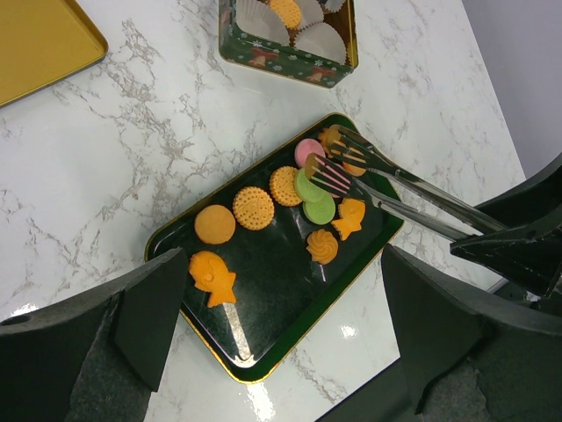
Which one, the orange fish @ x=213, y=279 or the cup liner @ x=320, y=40, is not the leftmost of the two?
the cup liner
Viewed from the camera, which direction does the orange fish move if it trades places with the cup liner: right or left?
right
